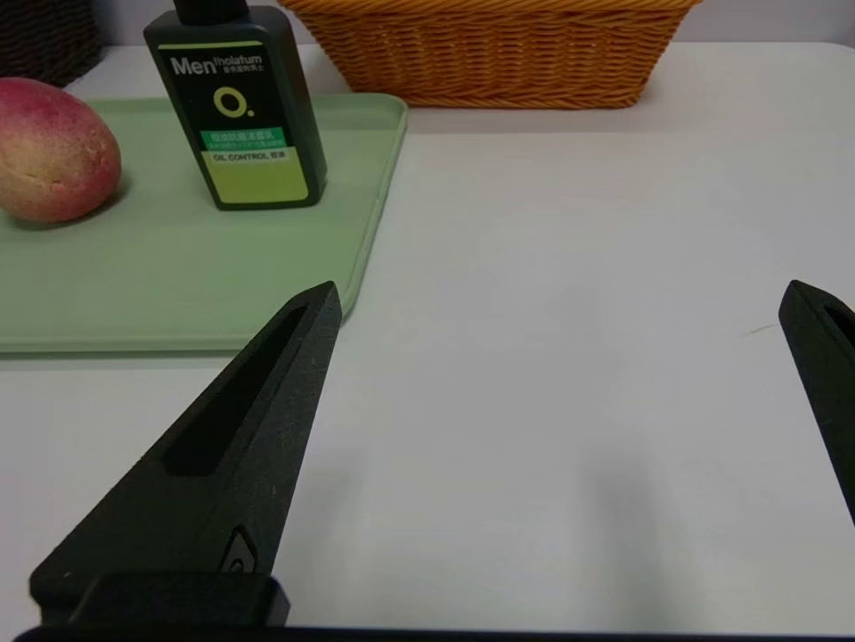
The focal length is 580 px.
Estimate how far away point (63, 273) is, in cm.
30.1
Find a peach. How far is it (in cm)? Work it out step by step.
Pixel: (38, 150)
Opposite edges: (31, 80), (42, 221)
Size in pixels = sqrt((42 - 31)**2 + (221 - 80)**2) = 141 px
Real size ~ 7.5 cm
Distance from the camera = focal length * real size / size in pixels = 580 * 7.5 / 141 = 30.9 cm
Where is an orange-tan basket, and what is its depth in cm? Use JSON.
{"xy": [561, 54], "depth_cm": 40.6}
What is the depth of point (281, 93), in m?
0.294
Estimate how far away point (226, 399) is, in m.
0.083
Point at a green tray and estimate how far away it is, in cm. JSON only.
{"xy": [166, 275], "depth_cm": 29.9}
